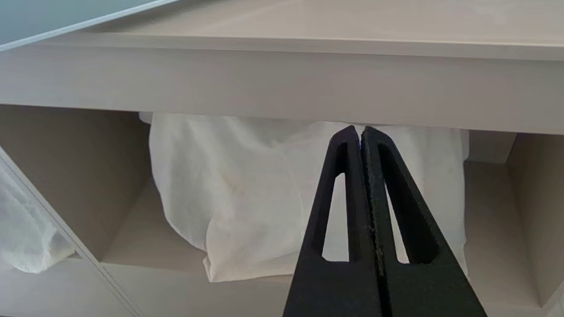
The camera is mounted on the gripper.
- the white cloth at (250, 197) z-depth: 0.709 m
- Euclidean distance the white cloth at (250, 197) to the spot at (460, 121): 0.399 m
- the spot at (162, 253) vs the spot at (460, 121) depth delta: 0.421 m
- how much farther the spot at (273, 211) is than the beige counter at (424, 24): 0.338 m
